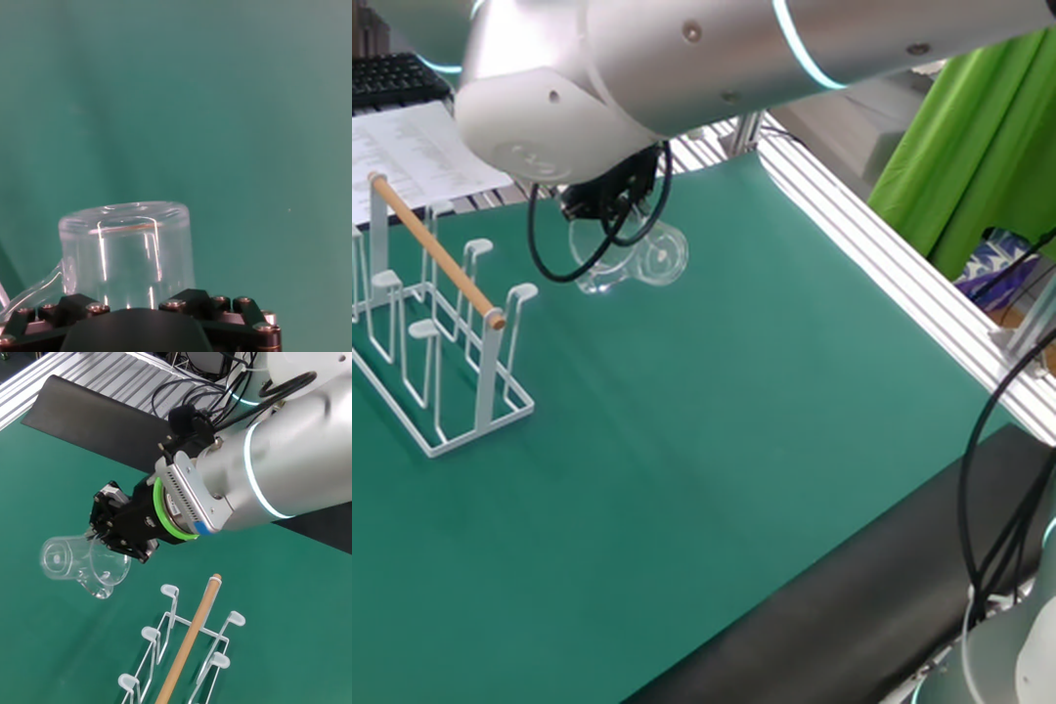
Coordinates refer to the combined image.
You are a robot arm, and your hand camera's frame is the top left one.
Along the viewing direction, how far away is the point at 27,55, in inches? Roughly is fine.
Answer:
The depth is 13 inches.
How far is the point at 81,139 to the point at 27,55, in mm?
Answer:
Around 73 millimetres, point to point.
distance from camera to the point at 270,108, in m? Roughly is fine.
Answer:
The camera is 0.37 metres from the point at 270,108.
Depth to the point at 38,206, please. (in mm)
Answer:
Maybe 334 millimetres.
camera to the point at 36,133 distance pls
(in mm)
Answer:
I'd say 329 millimetres.
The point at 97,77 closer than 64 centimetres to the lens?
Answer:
yes
